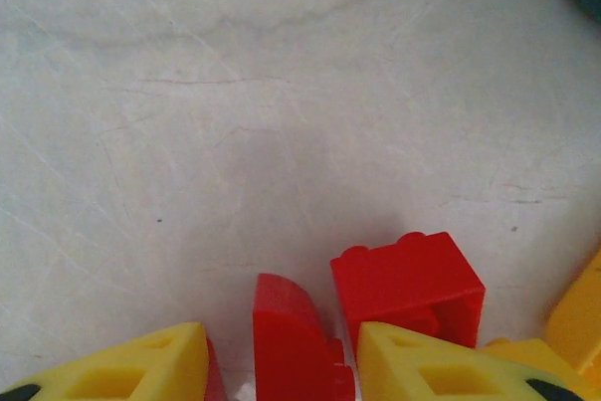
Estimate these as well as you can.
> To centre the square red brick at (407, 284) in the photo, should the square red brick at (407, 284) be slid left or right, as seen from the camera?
left
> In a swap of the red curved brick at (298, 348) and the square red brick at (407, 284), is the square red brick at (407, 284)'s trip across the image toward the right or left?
left
